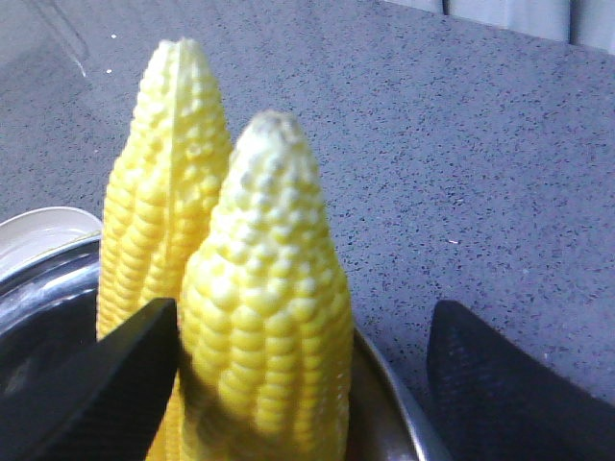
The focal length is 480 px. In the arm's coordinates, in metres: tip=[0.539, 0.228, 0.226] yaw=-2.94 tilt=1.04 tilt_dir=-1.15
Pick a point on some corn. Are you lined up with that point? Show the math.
Corn: at (265, 317)
Where the gripper would land if lowered straight down: (308, 334)
Offset right in the picture ≈ 0.001 m
Offset up in the picture ≈ -0.006 m (as if seen from straight overhead; perspective puts the point's pixel above the landing spot)
Picture right, in the arm's axes = (cos(yaw), sin(yaw)) = (cos(-2.94), sin(-2.94)) = (-0.980, -0.200)
Picture up, in the arm's axes = (-sin(yaw), cos(yaw)) = (0.200, -0.980)
Move = offset right × picture right + offset up × picture up = 0.001 × (-0.980, -0.200) + (-0.006) × (0.200, -0.980) = (-0.002, 0.006) m
Target = tip + move = (0.539, 0.228) + (-0.002, 0.006) = (0.537, 0.234) m
Distance to move = √((-0.002)² + 0.006²) = 0.006 m
Lined up (within 0.02 m)? 0.006 < 0.02, so yes
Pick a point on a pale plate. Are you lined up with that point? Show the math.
Pale plate: at (31, 234)
Where the gripper would land if lowered straight down: (308, 334)
Offset right in the picture ≈ -0.301 m
Offset up in the picture ≈ 0.185 m
Picture right, in the arm's axes = (cos(yaw), sin(yaw)) = (cos(-2.94), sin(-2.94)) = (-0.980, -0.200)
Picture up, in the arm's axes = (-sin(yaw), cos(yaw)) = (0.200, -0.980)
Move = offset right × picture right + offset up × picture up = -0.301 × (-0.980, -0.200) + 0.185 × (0.200, -0.980) = (0.332, -0.121) m
Target = tip + move = (0.539, 0.228) + (0.332, -0.121) = (0.871, 0.107) m
Distance to move = √(0.332² + (-0.121)²) = 0.353 m
Lined up (within 0.02 m)? 0.353 ≥ 0.02, so no
